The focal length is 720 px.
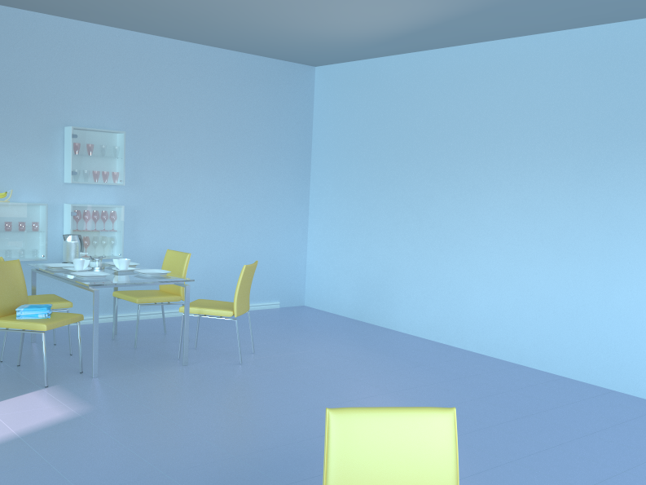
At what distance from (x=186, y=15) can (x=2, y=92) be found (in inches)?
60.7

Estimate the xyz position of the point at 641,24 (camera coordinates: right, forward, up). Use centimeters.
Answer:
(214, 483, 147)

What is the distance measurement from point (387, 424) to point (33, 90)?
4.96 m

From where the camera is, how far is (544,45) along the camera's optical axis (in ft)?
17.8

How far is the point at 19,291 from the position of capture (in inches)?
183

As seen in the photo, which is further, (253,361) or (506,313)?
(506,313)

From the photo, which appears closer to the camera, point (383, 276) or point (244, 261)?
point (383, 276)

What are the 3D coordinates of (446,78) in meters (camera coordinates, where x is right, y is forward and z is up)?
(1.05, 6.13, 1.38)

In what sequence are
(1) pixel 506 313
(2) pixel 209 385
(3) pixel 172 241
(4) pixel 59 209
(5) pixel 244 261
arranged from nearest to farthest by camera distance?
(2) pixel 209 385
(1) pixel 506 313
(4) pixel 59 209
(3) pixel 172 241
(5) pixel 244 261

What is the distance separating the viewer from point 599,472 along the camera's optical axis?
10.8 feet

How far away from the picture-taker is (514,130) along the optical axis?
552 centimetres

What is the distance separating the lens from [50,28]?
19.2 ft

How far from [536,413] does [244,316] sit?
11.2ft

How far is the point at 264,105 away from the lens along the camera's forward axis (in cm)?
720

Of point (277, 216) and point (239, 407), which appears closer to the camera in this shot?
point (239, 407)

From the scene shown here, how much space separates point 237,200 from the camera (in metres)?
7.09

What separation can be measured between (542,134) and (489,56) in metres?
0.88

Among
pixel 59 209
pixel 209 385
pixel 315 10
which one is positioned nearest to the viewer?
pixel 209 385

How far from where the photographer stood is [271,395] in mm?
4330

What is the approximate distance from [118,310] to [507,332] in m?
3.35

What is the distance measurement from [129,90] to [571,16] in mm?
3639

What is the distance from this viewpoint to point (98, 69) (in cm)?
614

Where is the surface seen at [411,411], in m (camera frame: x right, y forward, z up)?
(0.23, 1.85, -0.44)
